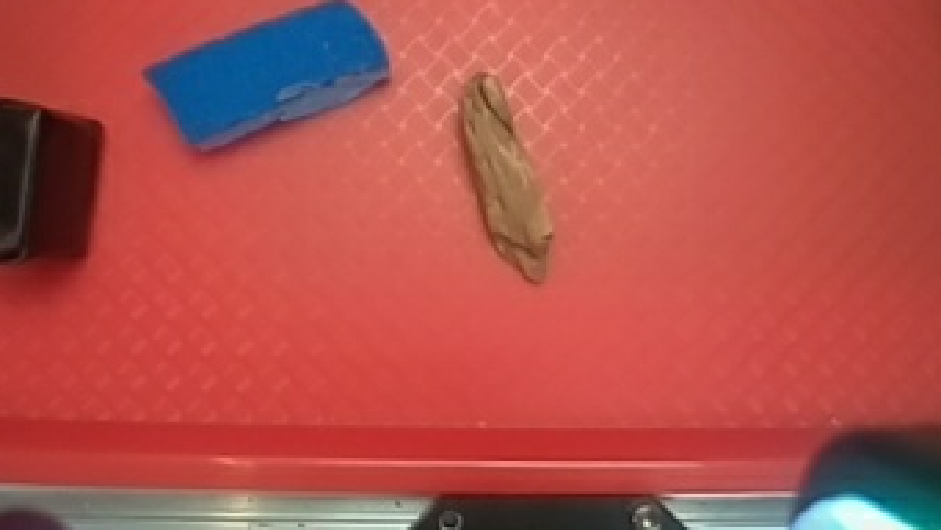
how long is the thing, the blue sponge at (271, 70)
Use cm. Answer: around 7 cm
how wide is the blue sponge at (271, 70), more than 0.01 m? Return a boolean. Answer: true
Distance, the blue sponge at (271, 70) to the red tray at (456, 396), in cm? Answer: around 12 cm
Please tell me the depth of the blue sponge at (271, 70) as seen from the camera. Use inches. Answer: around 11 in
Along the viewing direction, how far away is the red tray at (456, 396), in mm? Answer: around 298 mm
